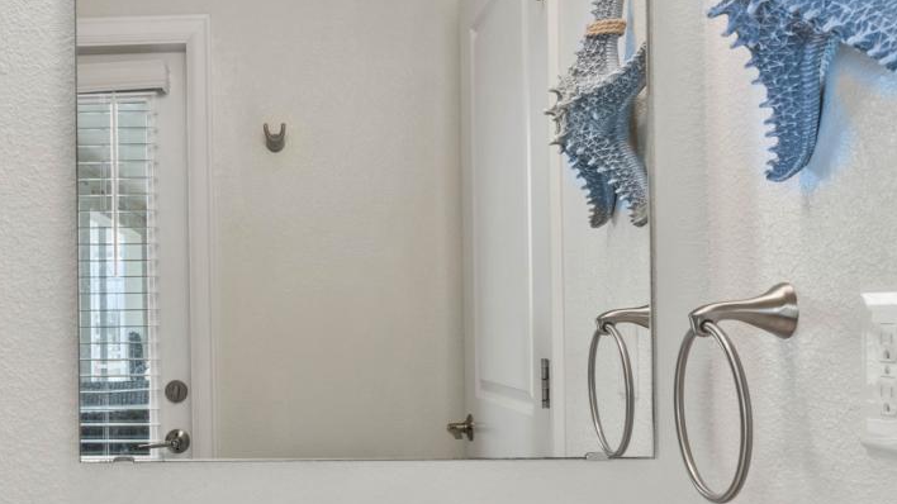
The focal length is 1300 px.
what is distance of the towel ring at (711, 327) to the camera
I need it in inches. Return JSON. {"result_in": 41.7}
